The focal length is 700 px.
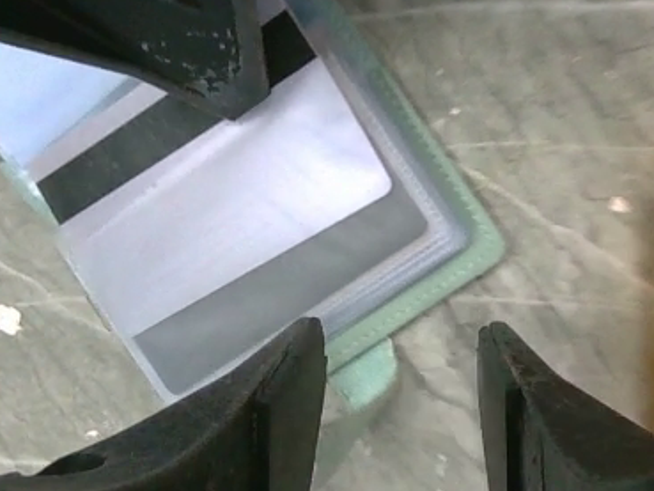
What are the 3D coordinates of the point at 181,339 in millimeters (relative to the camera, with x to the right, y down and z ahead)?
(-38, 25, 193)

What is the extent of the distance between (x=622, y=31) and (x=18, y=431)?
21.2 cm

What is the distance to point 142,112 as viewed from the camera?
0.605ft

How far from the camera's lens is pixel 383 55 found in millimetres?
178

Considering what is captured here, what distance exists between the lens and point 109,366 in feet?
0.715

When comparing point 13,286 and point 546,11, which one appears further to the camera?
point 13,286

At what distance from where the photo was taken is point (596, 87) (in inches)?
6.48

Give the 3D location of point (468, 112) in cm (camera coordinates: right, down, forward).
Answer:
(3.6, -3.4, 17.4)

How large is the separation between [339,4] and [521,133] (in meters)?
0.057

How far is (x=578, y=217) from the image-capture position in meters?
0.172

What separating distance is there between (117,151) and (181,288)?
0.127ft

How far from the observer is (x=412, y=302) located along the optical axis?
18.5 centimetres

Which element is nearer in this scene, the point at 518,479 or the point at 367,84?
the point at 518,479

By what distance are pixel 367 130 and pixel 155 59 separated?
0.050 metres

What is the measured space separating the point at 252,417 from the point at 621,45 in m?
0.126

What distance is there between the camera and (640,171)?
0.165m

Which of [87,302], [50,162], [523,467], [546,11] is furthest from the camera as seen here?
[87,302]

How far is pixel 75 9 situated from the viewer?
13.3cm

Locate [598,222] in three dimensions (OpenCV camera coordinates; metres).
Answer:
(0.069, -0.006, 0.170)

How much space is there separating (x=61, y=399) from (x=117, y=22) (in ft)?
0.431

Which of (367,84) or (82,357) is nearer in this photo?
(367,84)

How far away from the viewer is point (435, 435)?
7.63 inches

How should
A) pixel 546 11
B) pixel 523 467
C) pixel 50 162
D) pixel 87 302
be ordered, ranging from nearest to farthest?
pixel 523 467, pixel 546 11, pixel 50 162, pixel 87 302
